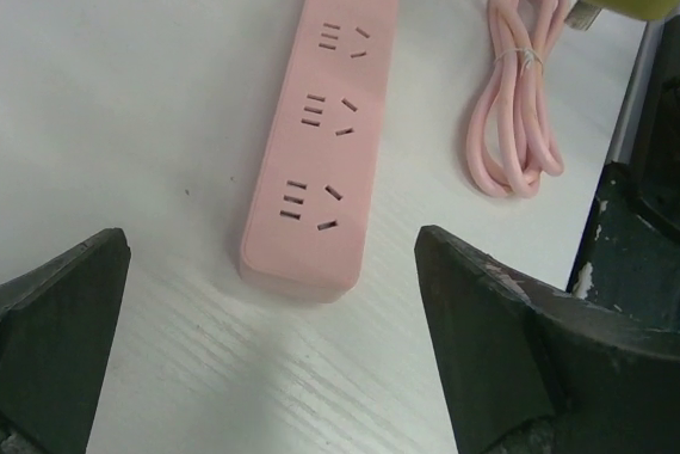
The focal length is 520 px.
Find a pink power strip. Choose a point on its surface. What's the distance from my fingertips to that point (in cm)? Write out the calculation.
Where the fingertips would meet: pixel (272, 238), depth ≈ 14.9 cm
Pink power strip: pixel (303, 238), depth ≈ 18.6 cm
Ahead = object depth - fingertip depth = 18.6 - 14.9 = 3.7 cm
Right of the fingertips ≈ 1.1 cm
Down from the fingertips ≈ 0.5 cm
Distance = sqrt(ahead^2 + right^2 + down^2) = sqrt(3.7^2 + 1.1^2 + 0.5^2) = 3.9 cm
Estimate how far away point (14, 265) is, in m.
0.18
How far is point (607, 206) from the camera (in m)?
0.28
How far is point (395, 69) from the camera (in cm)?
27.8
